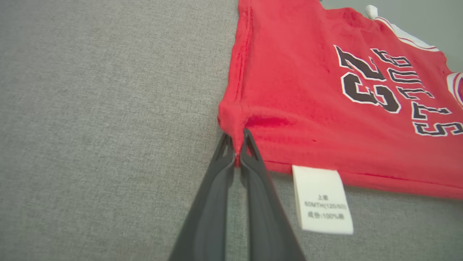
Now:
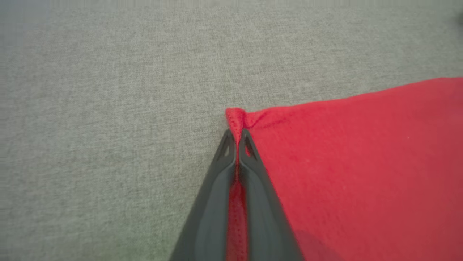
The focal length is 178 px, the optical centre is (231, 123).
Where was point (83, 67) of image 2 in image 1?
out of view
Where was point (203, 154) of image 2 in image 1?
[228, 20]
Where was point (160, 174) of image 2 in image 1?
[208, 18]
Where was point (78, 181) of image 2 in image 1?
[174, 8]
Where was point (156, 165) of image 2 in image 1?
[208, 15]
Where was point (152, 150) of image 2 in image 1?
[207, 11]
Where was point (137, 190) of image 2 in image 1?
[198, 19]
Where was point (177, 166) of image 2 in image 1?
[216, 19]
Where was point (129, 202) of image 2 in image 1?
[193, 21]
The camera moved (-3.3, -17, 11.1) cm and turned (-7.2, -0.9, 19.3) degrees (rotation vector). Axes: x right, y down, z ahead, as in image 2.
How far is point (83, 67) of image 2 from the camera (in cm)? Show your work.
Match in image 1: out of view, so can't triangulate
Depth: about 12.1 cm
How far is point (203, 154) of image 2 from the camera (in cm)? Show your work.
Match in image 1: (228, 20)
Lens distortion: small
With the camera's turn undone = (228, 20) rotated by (7.2, 0.9, -19.3) degrees = (190, -5)
Parallax in y = -5 - 154 = -159 px
Pixels from centre = -5 - 123 = -128 px
Depth = (focal length * move down - pixels from centre * move ahead) / parallax = (178 * (-17) - (-128) * 11.1) / (-159) = (-3026 - (-1420.8)) / (-159) = -1605.2 / (-159) = 10.1 cm
